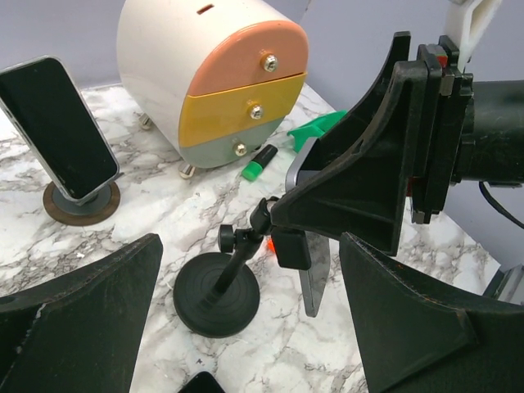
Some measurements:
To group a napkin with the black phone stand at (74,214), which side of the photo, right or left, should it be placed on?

Left.

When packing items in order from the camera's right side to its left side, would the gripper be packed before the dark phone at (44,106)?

Yes.

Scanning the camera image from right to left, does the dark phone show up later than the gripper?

Yes.

